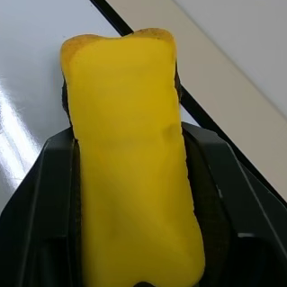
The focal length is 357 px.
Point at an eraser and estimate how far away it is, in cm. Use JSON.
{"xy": [132, 179], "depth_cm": 7.5}
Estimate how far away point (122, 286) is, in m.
0.070
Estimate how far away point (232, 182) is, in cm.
6.8
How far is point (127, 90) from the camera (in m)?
0.086
